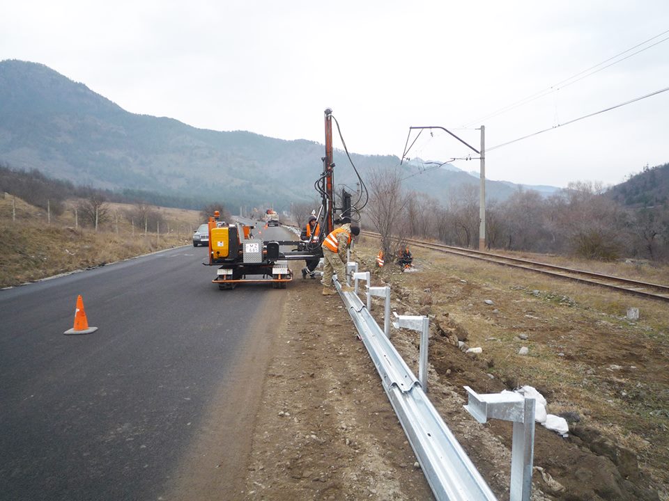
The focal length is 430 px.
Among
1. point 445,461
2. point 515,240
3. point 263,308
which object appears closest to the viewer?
point 445,461

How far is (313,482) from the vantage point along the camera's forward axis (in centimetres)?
304

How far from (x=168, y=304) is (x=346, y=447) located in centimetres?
691

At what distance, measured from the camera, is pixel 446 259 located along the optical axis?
1912 cm

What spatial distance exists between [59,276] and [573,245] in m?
25.9

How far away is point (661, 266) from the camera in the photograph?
2072 cm

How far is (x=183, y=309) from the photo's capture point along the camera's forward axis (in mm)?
8742

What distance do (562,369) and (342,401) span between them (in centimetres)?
373

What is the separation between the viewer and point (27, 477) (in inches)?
123

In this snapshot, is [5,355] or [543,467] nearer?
[543,467]

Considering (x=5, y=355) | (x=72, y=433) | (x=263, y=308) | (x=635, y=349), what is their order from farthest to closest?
(x=263, y=308) > (x=635, y=349) > (x=5, y=355) > (x=72, y=433)

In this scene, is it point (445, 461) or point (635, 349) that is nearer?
point (445, 461)

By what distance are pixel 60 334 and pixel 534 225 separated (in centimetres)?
4367

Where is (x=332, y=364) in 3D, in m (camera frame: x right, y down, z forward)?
(-0.02, 1.43, 5.41)

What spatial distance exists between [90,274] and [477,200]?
48540 mm

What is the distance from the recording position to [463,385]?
4902 millimetres

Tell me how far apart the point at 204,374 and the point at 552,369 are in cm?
480

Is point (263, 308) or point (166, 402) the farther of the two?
point (263, 308)

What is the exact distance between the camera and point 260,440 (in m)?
3.66

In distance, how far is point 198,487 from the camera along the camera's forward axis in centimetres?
304

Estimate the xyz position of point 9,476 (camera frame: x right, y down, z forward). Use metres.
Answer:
(-2.37, 1.65, 3.15)

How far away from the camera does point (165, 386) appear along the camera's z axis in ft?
15.7

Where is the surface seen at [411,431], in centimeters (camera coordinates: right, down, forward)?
(60, 141, 338)
